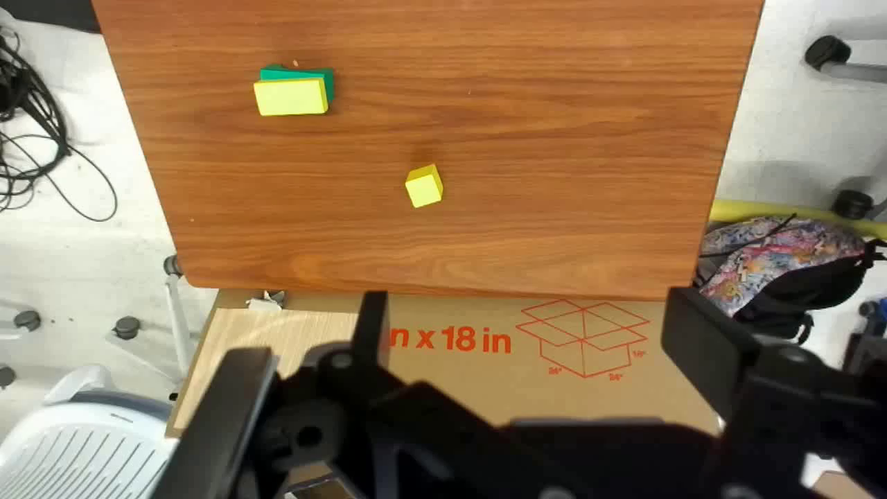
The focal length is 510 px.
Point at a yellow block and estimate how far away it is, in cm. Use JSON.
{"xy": [290, 98], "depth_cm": 45.1}
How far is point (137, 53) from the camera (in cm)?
49.3
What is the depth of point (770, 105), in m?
1.150
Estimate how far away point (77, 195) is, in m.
1.472
